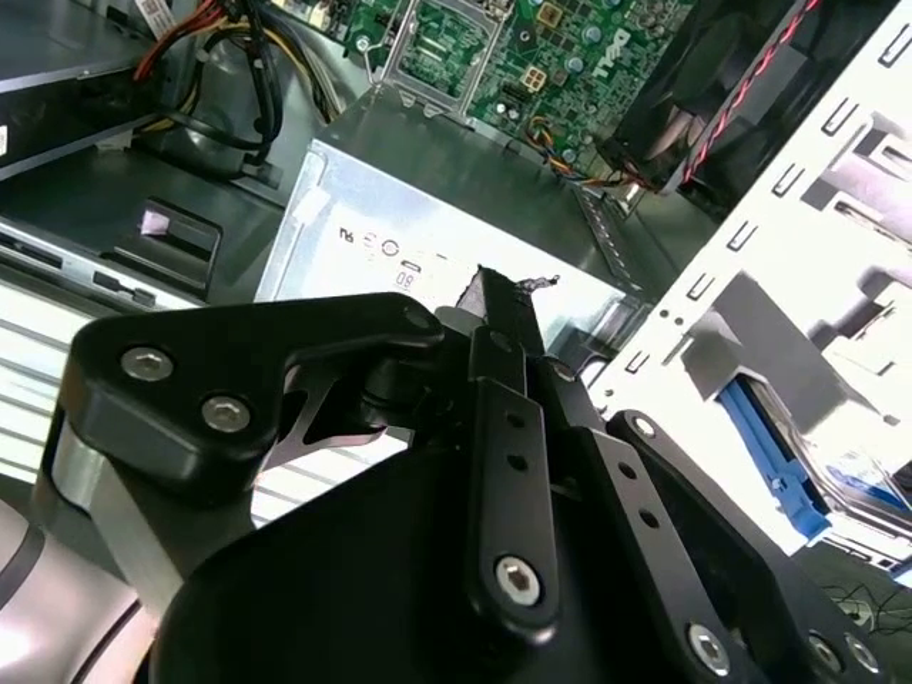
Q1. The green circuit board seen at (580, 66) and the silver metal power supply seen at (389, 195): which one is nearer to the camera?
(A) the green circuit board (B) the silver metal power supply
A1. B

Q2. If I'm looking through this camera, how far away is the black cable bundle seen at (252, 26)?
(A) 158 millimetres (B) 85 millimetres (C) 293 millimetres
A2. C

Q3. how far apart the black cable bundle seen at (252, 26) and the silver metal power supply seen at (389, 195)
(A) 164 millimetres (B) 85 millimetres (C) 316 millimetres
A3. A

